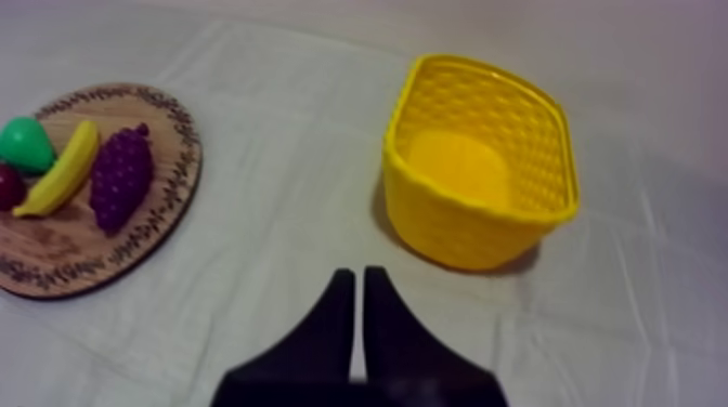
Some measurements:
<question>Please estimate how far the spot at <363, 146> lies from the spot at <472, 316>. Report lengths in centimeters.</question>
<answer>22.7</answer>
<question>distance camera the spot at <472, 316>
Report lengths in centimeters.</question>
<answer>37.3</answer>
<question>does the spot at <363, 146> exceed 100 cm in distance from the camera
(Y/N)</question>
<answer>N</answer>
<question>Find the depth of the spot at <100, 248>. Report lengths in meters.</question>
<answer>0.333</answer>
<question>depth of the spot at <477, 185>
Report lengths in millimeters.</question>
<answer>474</answer>
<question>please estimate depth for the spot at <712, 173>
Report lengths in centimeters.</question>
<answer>62.7</answer>
